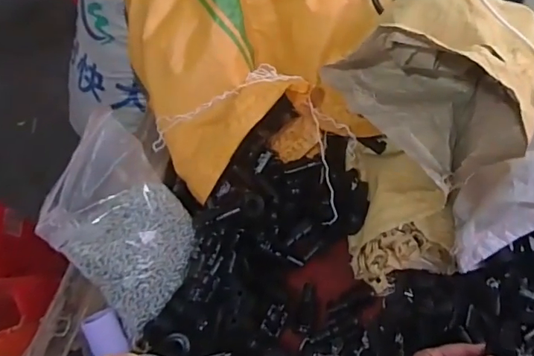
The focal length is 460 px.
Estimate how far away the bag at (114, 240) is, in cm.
49.8
